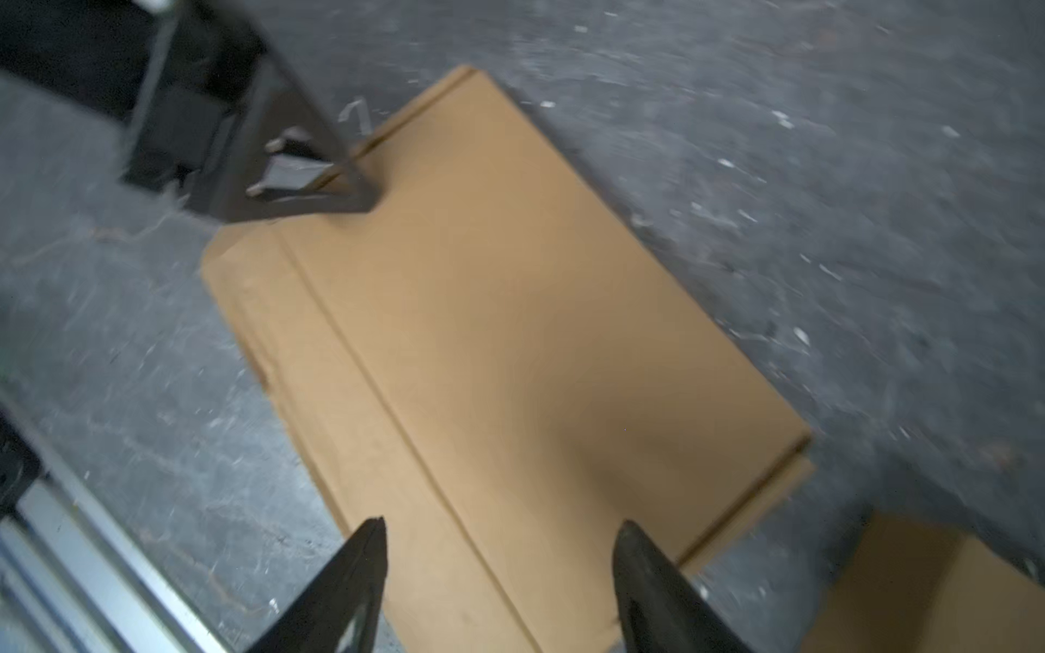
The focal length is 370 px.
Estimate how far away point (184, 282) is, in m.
0.284
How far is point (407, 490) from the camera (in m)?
0.189
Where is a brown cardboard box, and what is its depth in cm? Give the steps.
Location: (513, 395)
Edge pixels: (331, 510), (640, 244)
Span in the image = √((640 - 331)² + (510 - 244)²) = 408 px
Physical span ≈ 21.2 cm
Depth = focal length · physical span / span in the image = 370 · 21.2 / 408 = 19.2 cm
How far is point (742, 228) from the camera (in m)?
0.253
